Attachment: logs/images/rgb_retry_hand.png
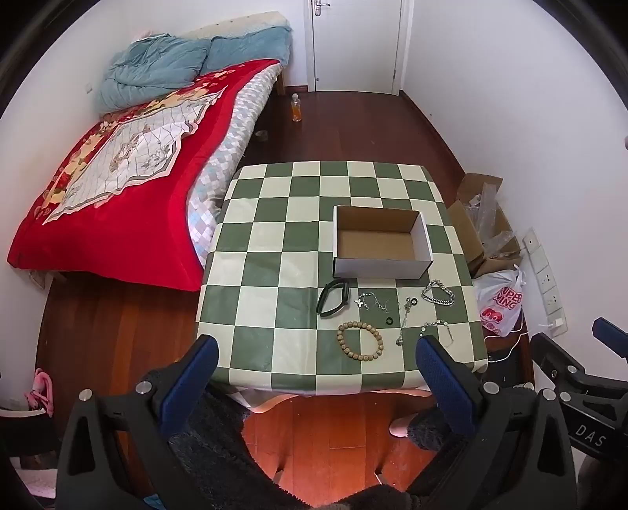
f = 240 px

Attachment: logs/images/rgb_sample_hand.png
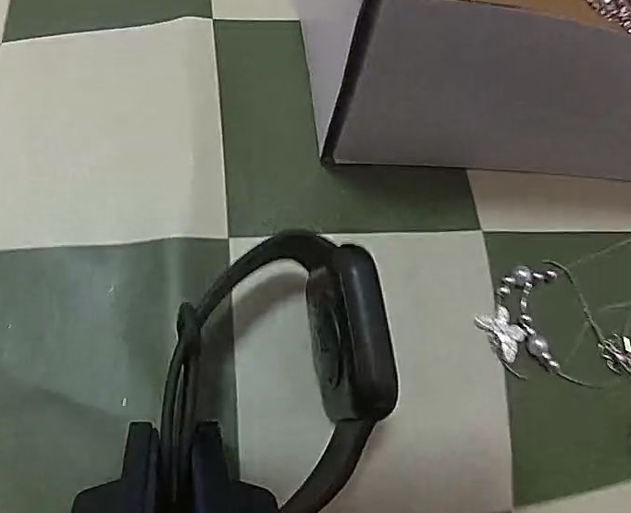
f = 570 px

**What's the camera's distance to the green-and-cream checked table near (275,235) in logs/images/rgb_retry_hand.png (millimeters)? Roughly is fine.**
514 mm

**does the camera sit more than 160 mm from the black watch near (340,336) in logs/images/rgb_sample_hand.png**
No

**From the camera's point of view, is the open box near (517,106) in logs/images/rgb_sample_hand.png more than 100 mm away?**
Yes

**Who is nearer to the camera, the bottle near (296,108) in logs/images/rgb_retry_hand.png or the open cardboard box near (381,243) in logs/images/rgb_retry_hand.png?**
The open cardboard box

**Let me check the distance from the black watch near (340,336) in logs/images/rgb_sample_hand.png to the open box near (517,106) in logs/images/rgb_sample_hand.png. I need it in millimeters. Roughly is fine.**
81 mm

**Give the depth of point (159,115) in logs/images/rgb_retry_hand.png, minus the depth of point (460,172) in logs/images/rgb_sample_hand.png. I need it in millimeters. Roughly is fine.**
750 mm

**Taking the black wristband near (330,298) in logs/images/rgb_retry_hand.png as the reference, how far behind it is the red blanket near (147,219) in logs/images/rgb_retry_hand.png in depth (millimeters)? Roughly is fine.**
80 mm

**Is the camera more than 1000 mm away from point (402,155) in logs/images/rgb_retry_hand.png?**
Yes

